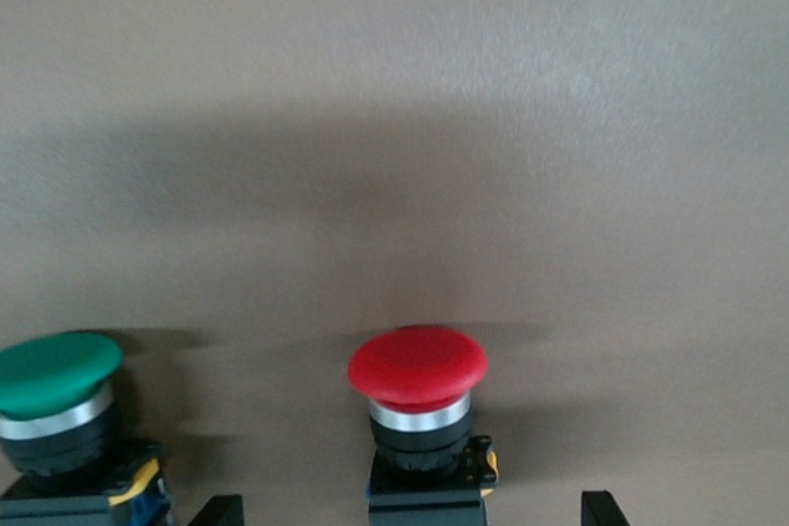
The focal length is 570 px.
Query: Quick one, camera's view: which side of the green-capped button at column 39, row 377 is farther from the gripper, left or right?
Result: left
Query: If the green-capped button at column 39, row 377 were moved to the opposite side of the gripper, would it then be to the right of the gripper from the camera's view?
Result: yes
